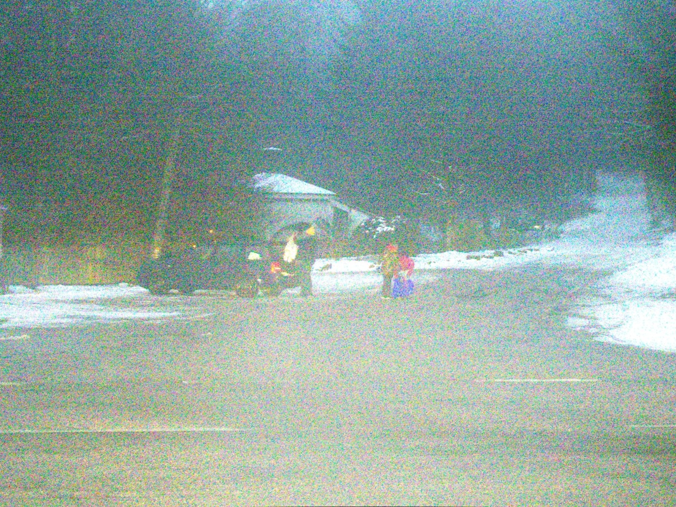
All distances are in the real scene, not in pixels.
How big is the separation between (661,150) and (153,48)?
44.0 ft

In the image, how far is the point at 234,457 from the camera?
9860mm

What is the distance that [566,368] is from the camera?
55.4ft

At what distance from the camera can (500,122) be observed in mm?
66982

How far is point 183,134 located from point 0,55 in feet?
20.2

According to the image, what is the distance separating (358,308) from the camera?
31.5 meters

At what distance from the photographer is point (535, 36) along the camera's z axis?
2630 inches

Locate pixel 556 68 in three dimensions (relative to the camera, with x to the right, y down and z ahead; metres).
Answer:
(10.48, -8.83, 69.33)

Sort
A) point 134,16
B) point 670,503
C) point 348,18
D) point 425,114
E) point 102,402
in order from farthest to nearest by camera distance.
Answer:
1. point 425,114
2. point 348,18
3. point 134,16
4. point 102,402
5. point 670,503

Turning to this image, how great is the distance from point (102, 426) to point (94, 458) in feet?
5.19

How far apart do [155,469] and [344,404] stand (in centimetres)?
383

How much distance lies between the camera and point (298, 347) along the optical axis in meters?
20.3

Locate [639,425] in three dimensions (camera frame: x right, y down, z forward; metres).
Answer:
(2.42, 1.37, 11.55)

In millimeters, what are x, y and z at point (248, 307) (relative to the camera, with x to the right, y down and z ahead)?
(-1938, 1154, 31253)

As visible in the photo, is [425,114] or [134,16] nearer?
[134,16]

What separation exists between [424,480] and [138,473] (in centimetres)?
182

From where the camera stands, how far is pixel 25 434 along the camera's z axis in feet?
35.7

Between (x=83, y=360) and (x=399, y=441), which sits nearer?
(x=399, y=441)

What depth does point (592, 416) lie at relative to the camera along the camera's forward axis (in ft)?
39.7

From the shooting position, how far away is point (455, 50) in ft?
219

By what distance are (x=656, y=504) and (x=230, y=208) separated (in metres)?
34.9

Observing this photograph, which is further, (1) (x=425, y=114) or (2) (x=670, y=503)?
(1) (x=425, y=114)

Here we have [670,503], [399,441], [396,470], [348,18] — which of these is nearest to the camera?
[670,503]
